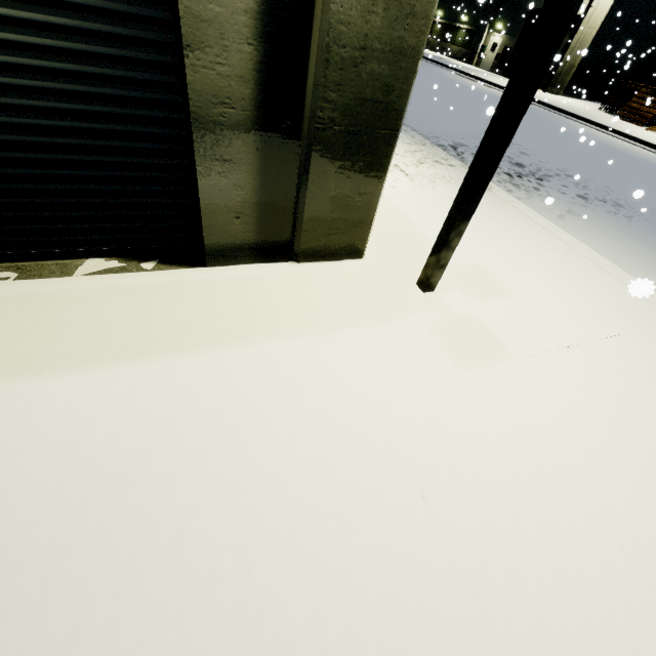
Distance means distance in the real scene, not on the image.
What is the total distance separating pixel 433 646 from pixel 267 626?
911 mm

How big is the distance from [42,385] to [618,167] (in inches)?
695

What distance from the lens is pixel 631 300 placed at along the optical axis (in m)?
4.87

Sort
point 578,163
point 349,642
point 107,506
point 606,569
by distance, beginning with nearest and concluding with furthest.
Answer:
point 349,642
point 107,506
point 606,569
point 578,163

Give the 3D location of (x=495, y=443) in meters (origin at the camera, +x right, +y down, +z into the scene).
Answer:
(1.41, 0.97, 2.76)

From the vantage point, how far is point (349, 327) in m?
3.42

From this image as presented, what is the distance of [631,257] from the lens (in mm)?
6672

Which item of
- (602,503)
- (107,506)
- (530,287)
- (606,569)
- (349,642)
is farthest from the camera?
(530,287)

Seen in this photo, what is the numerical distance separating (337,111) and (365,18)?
2.11 ft

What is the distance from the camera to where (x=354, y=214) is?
12.6ft

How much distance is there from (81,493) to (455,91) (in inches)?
953

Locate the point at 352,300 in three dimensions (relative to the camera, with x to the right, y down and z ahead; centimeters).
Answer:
(27, -31, 373)

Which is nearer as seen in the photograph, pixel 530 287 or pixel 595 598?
pixel 595 598

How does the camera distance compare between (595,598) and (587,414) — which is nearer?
(595,598)

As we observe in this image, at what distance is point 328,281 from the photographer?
154 inches

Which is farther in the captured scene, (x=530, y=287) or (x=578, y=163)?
(x=578, y=163)

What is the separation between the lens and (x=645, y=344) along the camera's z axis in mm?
4113

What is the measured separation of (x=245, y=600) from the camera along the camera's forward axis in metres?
1.79

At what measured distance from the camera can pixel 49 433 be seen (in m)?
2.21

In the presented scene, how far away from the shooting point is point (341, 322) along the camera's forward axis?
3.46 m

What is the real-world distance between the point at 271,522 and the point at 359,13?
374 centimetres

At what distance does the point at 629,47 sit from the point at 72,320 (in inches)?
1551

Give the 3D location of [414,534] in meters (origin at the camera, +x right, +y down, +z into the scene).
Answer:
(0.57, 1.36, 2.16)
